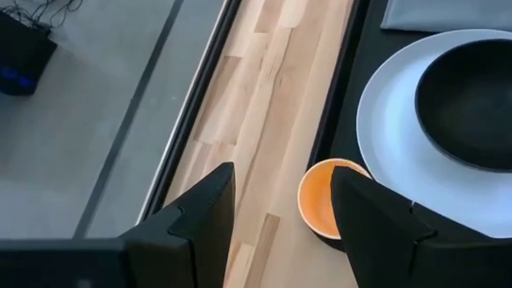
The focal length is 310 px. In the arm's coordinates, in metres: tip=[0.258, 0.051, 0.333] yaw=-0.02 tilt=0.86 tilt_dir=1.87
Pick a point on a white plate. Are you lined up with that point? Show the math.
White plate: pixel (501, 203)
Spot straight below the gripper: (353, 243)
Gap right in the picture ≈ 0.169 m
Gap up in the picture ≈ 0.037 m
Picture right, in the arm's axes = (cos(yaw), sin(yaw)) = (cos(-0.02), sin(-0.02)) = (1.000, -0.020)
Picture up, in the arm's axes = (-sin(yaw), cos(yaw)) = (0.020, 1.000)
Move = gap right × picture right + gap up × picture up = 0.169 × (1.000, -0.020) + 0.037 × (0.020, 1.000) = (0.170, 0.034) m
New position = tip + move = (0.258, 0.051) + (0.170, 0.034) = (0.428, 0.085) m
Distance to move = √(0.170² + 0.034²) = 0.173 m
Lined up (within 0.02 m)? 0.173 ≥ 0.02, so no
